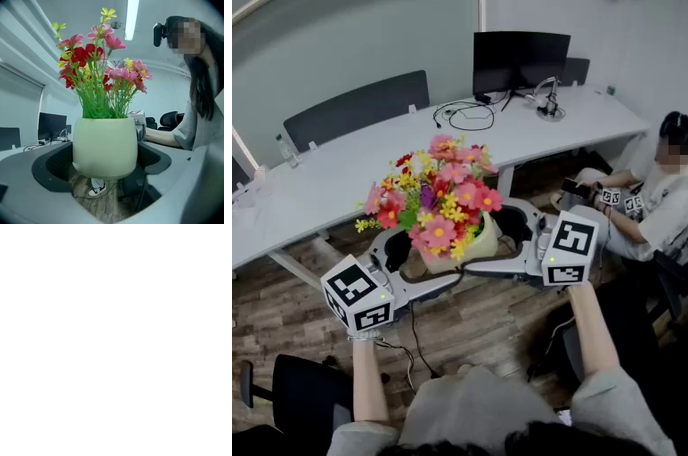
### Camera-to-pixel column 148, row 104 range, in m?
About 1.71 metres.

### Find the real distance, not the image one, between pixel column 147, row 58 and the pot at column 104, row 147. (in m)
About 2.38 metres.

### The pot at column 104, row 147 vs pixel column 71, row 94: is the first one nearer the camera?
Yes.

### What depth would a depth sensor at the camera report for pixel column 93, row 159, in m?
About 0.05 metres.

### Work out how far pixel column 62, row 79 is from the camera's viewpoint. (in m)
About 1.15 metres.

### Of the two, pixel column 147, row 58 and pixel column 60, row 100, which is closest to the camera?
Pixel column 60, row 100.

### How far into the scene is pixel column 153, row 122, counting from the camera, in m?
About 1.65 metres.

